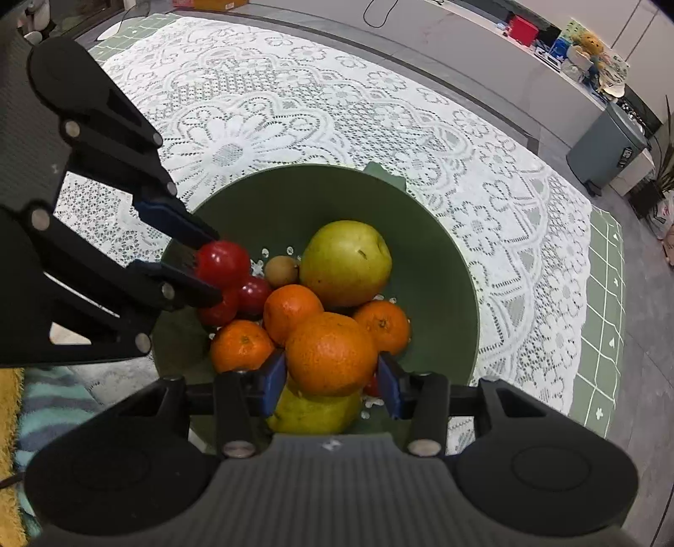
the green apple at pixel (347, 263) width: 60 mm
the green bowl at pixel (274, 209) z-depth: 229 mm
